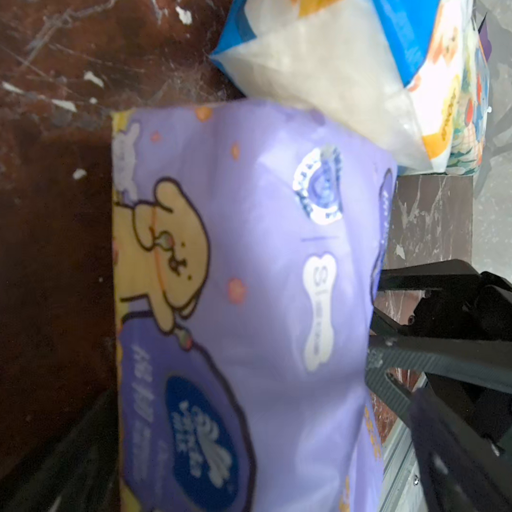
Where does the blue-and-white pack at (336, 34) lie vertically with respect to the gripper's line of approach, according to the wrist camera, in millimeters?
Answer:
91 up
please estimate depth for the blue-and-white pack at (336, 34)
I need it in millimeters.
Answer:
96
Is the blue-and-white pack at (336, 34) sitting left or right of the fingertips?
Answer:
right
